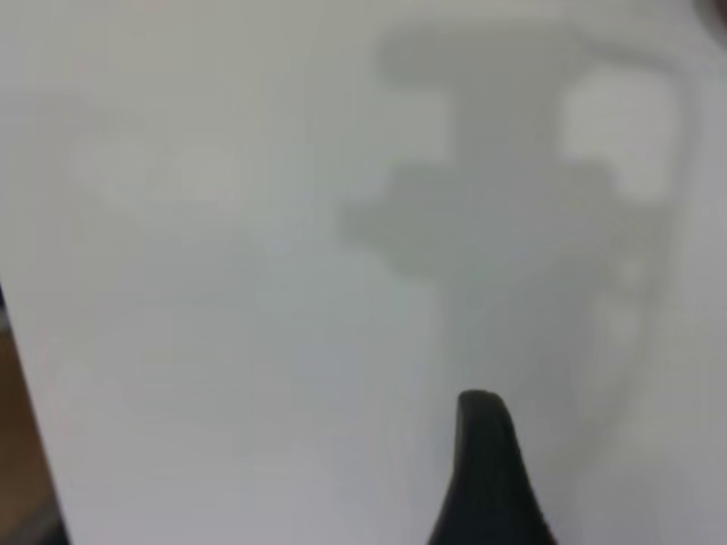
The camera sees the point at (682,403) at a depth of 37.0cm.
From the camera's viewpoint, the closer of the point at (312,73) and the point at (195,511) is the point at (312,73).
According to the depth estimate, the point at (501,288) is 37.6cm from the camera.
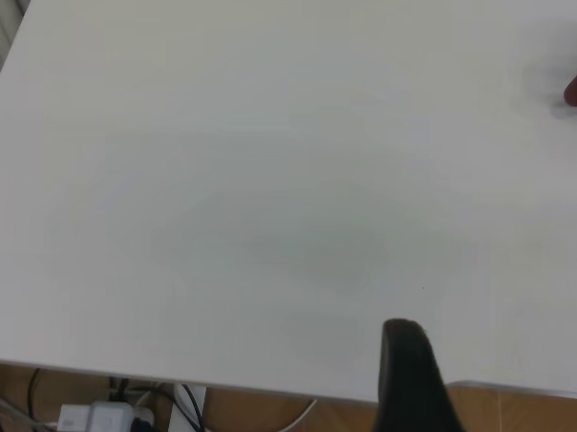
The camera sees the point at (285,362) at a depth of 46.5cm.
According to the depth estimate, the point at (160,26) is 62.0cm from the camera.
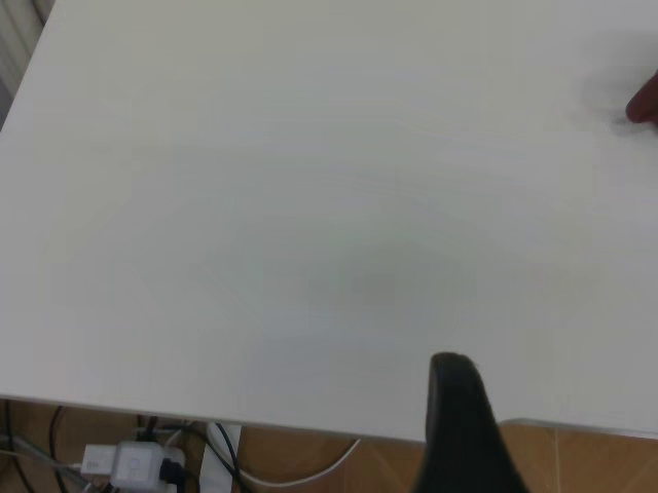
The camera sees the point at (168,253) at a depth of 51.4cm.
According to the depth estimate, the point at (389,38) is 62.4cm from the camera.
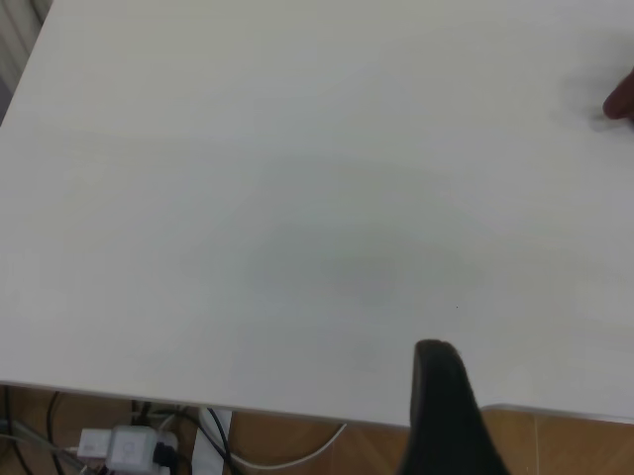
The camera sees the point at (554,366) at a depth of 48.0cm.
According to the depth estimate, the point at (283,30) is 62.4cm from the camera.
